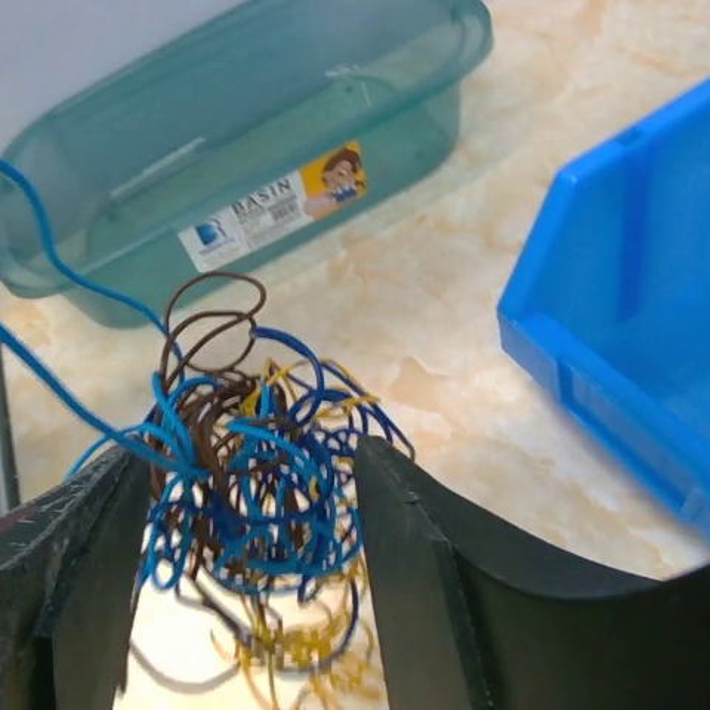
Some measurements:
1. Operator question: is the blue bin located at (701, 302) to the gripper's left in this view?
no
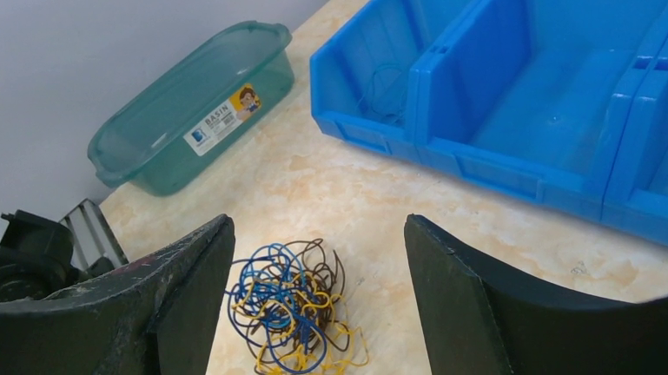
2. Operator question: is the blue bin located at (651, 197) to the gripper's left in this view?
no
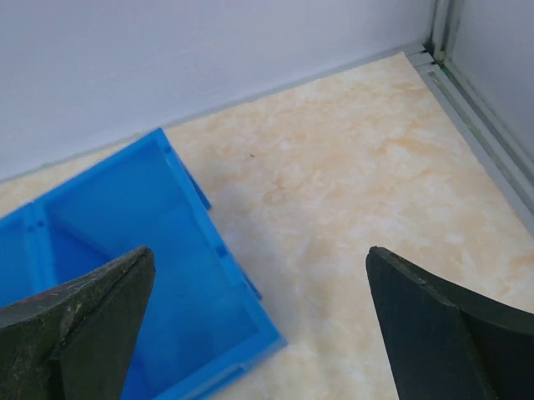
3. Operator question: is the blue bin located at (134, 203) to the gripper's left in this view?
yes
